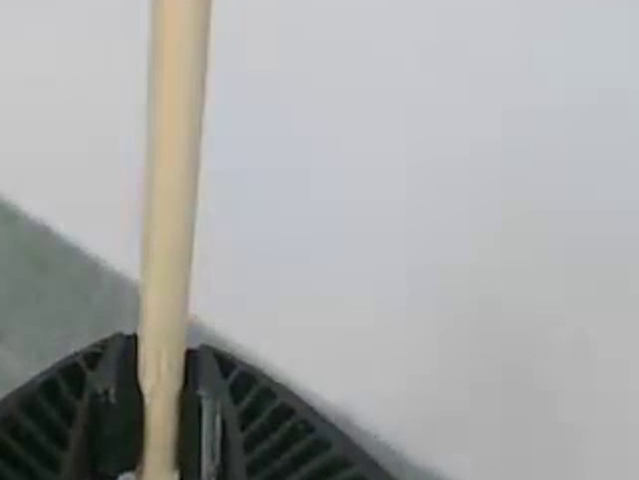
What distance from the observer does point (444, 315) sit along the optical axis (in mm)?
482

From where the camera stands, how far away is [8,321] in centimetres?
48.9

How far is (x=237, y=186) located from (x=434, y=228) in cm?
10.5

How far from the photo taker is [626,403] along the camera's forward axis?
1.569 ft

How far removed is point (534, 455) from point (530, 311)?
0.099m

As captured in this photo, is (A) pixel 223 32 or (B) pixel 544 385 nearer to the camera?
(A) pixel 223 32

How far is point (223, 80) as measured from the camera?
442mm

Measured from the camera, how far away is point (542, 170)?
0.419m

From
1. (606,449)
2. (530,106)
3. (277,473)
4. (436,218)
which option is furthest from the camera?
(606,449)

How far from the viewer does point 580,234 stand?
0.431m

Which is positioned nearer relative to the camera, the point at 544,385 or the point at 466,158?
the point at 466,158

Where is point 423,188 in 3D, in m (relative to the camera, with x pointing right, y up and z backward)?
(0.050, 0.025, -0.442)

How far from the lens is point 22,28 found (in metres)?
0.461

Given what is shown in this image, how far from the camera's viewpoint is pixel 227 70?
1.438 ft

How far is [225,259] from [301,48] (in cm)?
14.0

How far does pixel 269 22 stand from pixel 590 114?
148 mm

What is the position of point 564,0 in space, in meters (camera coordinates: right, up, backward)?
(0.099, 0.097, -0.372)

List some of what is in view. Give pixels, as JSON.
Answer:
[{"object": "wooden chopstick", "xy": [186, 22]}]
